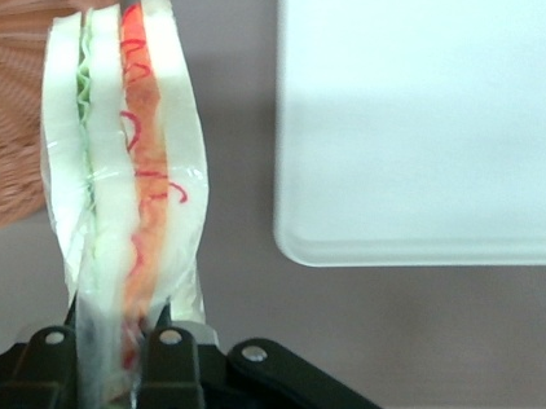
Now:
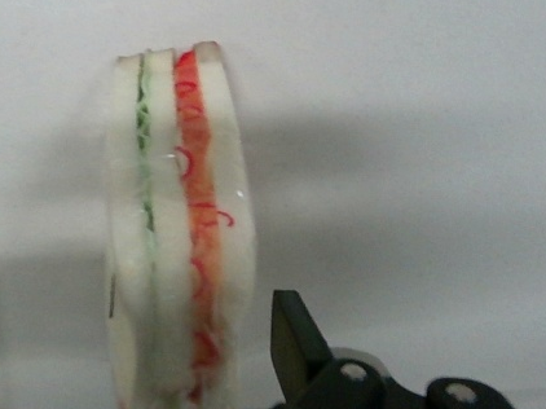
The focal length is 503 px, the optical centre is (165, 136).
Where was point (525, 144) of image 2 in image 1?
out of view
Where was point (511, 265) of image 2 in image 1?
out of view
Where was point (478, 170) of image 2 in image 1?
out of view
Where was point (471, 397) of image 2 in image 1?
on the gripper
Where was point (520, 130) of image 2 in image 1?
out of view
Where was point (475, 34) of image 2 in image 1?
out of view
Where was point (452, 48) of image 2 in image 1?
out of view
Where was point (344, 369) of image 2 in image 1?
on the gripper
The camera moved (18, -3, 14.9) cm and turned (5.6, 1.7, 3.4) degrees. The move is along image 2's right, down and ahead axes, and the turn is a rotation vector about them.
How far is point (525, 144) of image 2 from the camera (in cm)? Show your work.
In image 1: out of view, so can't triangulate
Depth ~ 23.6 cm
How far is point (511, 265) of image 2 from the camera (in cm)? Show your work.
In image 1: out of view, so can't triangulate
Depth ~ 24.6 cm
